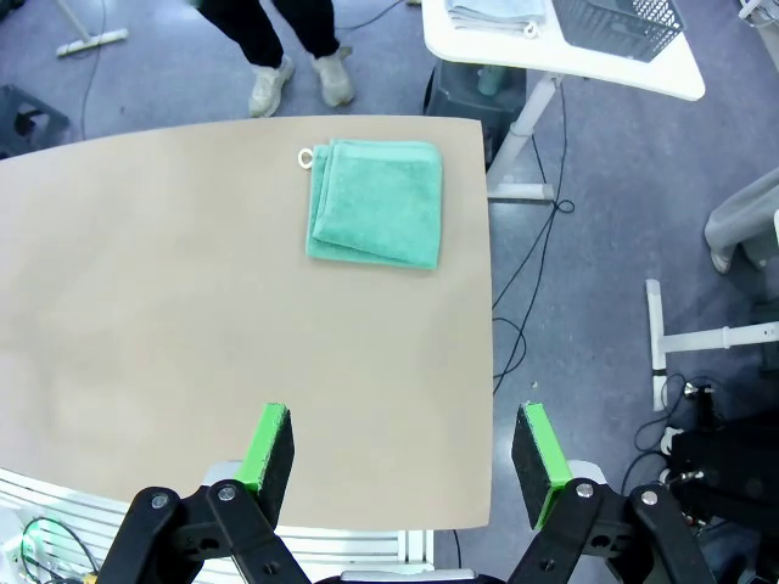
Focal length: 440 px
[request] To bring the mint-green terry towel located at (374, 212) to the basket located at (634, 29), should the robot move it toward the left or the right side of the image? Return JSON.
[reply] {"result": "right"}
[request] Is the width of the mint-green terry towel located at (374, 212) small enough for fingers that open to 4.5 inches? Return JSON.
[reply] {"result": false}
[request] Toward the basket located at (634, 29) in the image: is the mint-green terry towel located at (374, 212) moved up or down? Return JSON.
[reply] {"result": "up"}
